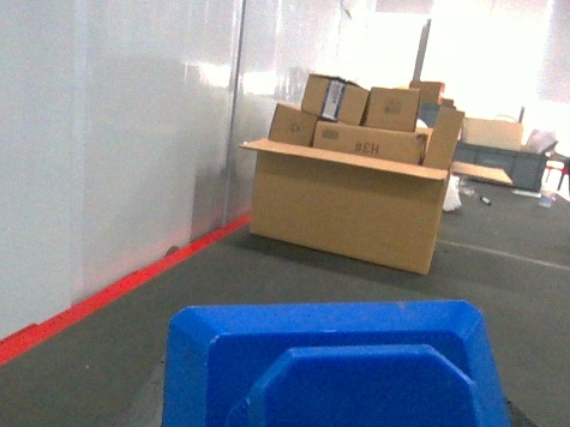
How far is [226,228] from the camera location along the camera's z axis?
1.337 metres

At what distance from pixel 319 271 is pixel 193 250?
0.298m

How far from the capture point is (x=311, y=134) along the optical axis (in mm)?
1232

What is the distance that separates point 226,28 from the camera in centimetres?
116.4

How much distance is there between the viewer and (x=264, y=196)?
1.251 meters

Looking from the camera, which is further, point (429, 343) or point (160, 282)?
point (160, 282)

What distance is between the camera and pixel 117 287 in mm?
874

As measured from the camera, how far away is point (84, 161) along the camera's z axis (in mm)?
763

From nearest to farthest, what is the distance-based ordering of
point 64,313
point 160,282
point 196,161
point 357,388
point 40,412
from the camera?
point 357,388 → point 40,412 → point 64,313 → point 160,282 → point 196,161

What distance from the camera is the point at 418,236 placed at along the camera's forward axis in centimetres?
113.8

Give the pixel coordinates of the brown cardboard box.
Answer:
(349, 200)

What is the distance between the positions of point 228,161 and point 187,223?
25.5 cm

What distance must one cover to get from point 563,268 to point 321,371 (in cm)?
154.4

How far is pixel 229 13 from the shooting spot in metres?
1.167

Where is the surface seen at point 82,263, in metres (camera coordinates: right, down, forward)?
(-0.335, 0.083, 0.785)

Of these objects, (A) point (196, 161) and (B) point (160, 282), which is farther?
(A) point (196, 161)

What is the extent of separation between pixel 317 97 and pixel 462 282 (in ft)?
1.838

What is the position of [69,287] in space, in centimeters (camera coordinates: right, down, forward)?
(-34.8, 11.9, 76.4)
